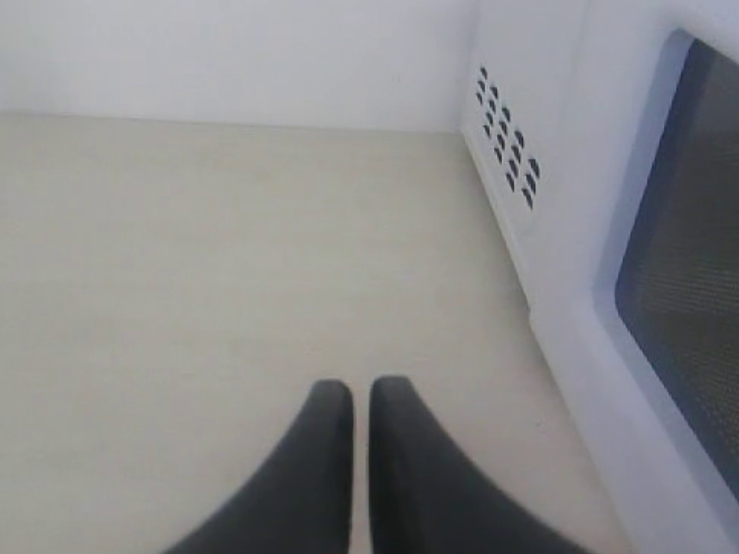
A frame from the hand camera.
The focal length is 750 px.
nearer item, the spot at (441, 9) vs the spot at (654, 237) = The spot at (654, 237).
nearer item, the spot at (508, 288) vs the spot at (230, 107) = The spot at (508, 288).
nearer item, the spot at (242, 138) vs the spot at (652, 107) = The spot at (652, 107).
the spot at (652, 107) / the spot at (242, 138) distance = 0.392 m.
the spot at (78, 410) depth (from camera) = 0.359 m.
true distance the spot at (78, 410) to the spot at (654, 237) = 0.271 m.
